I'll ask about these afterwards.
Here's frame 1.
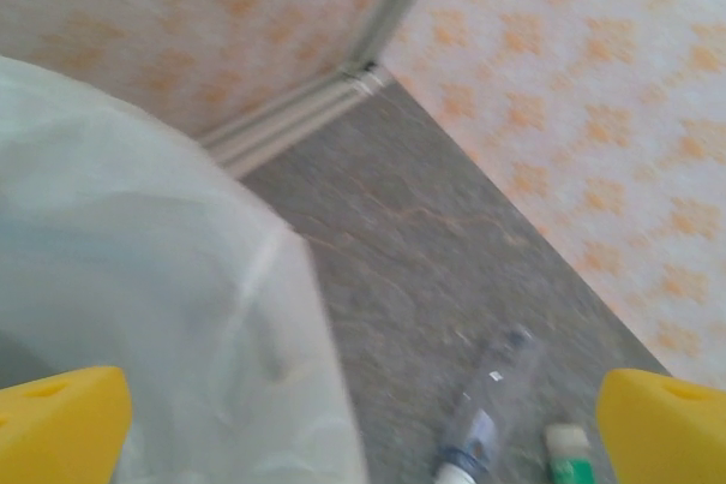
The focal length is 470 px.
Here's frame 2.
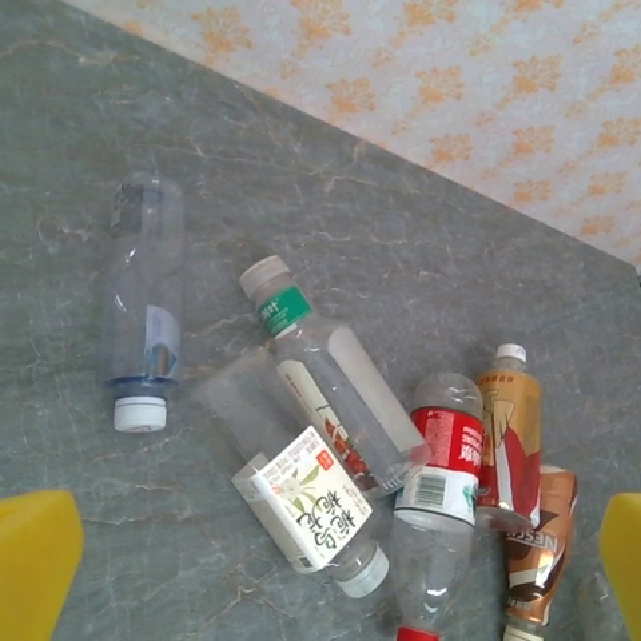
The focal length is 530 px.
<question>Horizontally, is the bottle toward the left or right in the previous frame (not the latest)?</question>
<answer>right</answer>
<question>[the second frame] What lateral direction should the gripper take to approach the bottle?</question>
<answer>left</answer>
